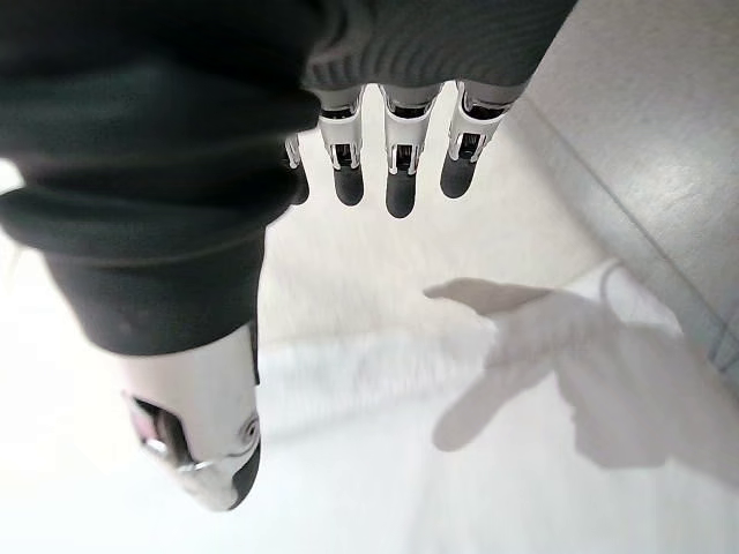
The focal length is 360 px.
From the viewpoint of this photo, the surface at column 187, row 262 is 0.059 m away.
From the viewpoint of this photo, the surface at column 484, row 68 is 0.077 m away.
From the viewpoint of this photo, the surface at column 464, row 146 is 0.144 m away.
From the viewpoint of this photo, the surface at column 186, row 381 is 0.073 m away.
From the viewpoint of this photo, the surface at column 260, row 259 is 0.071 m away.
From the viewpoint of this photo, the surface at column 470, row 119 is 0.124 m away.
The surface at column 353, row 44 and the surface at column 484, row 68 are 0.030 m apart.
